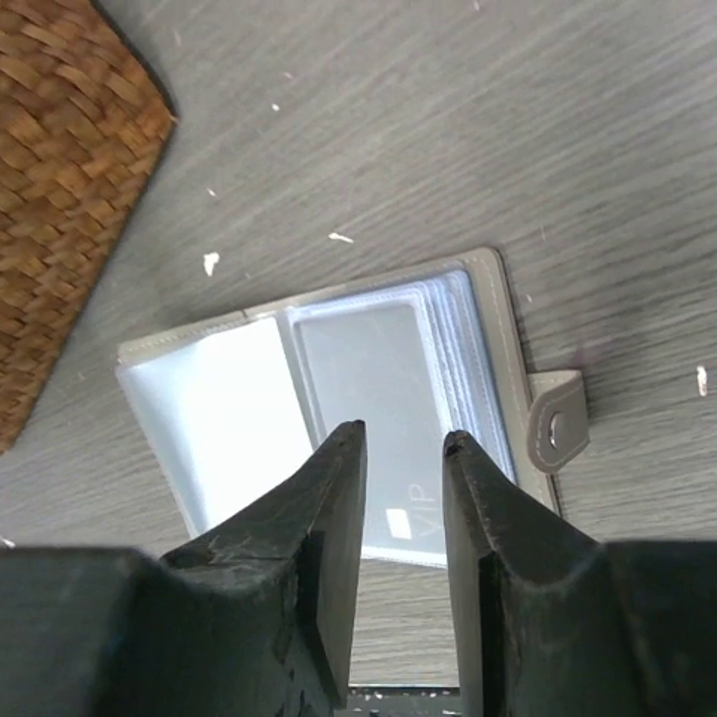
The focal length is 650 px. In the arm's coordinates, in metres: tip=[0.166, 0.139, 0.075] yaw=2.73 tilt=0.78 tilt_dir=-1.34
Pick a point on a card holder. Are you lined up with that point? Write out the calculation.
Card holder: at (377, 350)
Where the gripper would land if lowered straight down: (502, 380)
Error right in the picture ~ -0.042 m
Error up in the picture ~ 0.006 m
Picture right, in the arm's axes = (cos(yaw), sin(yaw)) = (cos(2.73), sin(2.73)) = (-0.916, 0.400)
Picture up, in the arm's axes = (-sin(yaw), cos(yaw)) = (-0.400, -0.916)
Move = error right * picture right + error up * picture up = -0.042 * (-0.916, 0.400) + 0.006 * (-0.400, -0.916) = (0.036, -0.022) m
Target = tip + move = (0.166, 0.139) + (0.036, -0.022) = (0.202, 0.117) m
Distance to move = sqrt(0.036**2 + (-0.022)**2) = 0.042 m
Lined up (within 0.02 m)? 0.042 >= 0.02, so no
